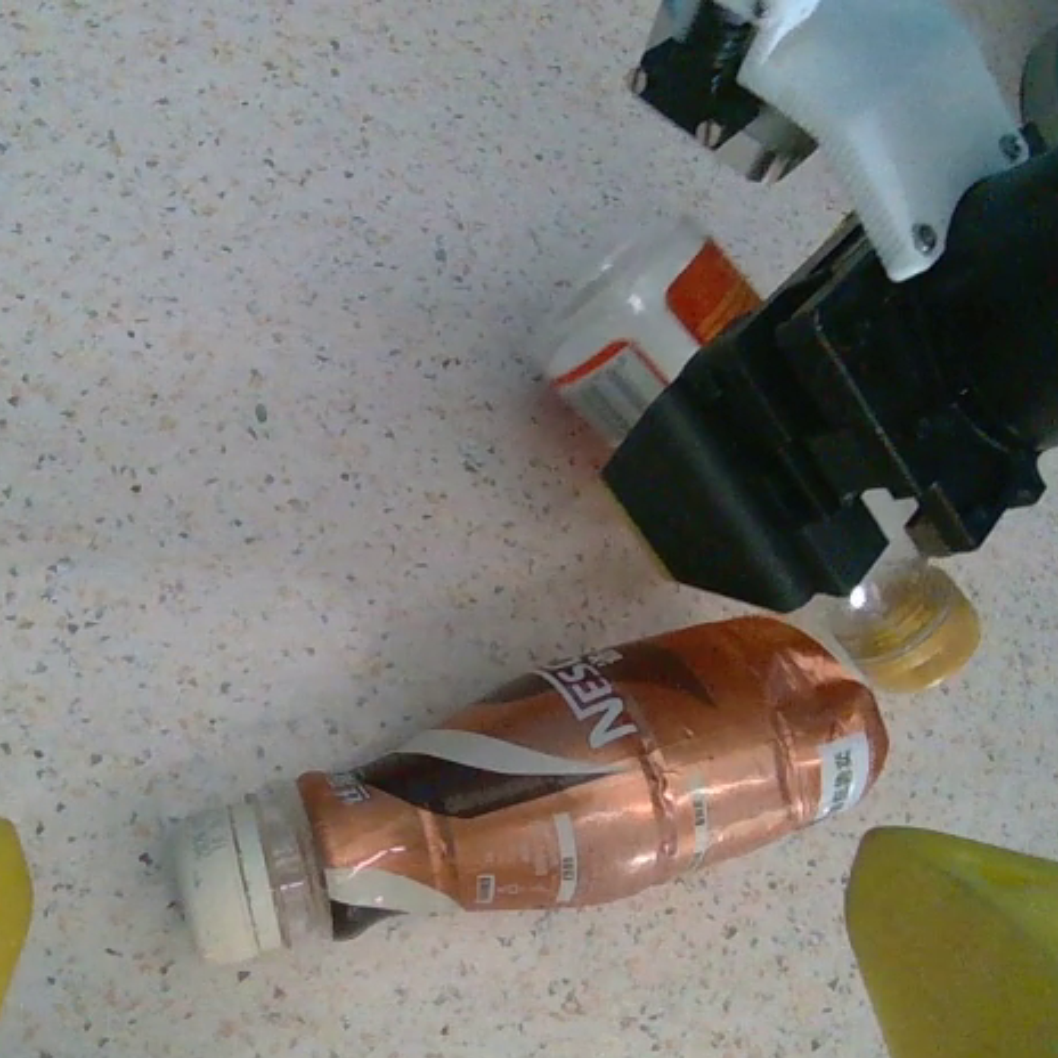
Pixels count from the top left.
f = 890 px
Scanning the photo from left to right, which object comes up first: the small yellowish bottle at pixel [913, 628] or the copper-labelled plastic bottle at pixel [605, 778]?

The copper-labelled plastic bottle

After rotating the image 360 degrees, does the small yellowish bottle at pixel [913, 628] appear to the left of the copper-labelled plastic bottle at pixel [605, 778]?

No

